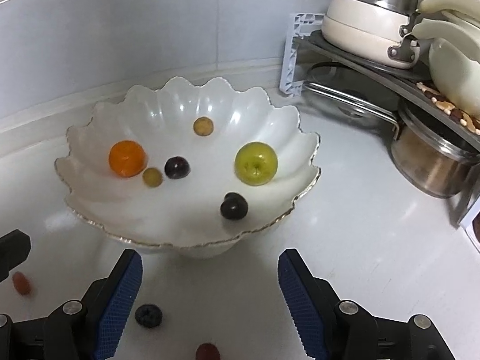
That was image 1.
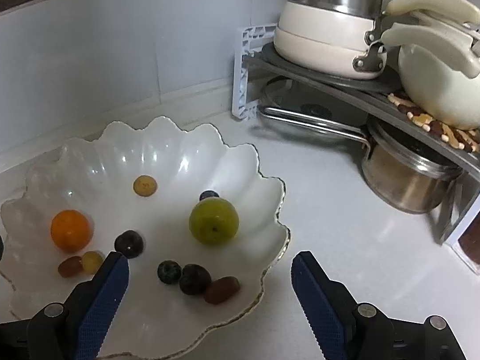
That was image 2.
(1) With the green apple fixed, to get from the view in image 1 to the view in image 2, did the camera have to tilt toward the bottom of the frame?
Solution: No
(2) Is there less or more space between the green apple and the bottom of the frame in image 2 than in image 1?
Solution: Less
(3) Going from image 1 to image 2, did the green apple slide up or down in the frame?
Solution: Down
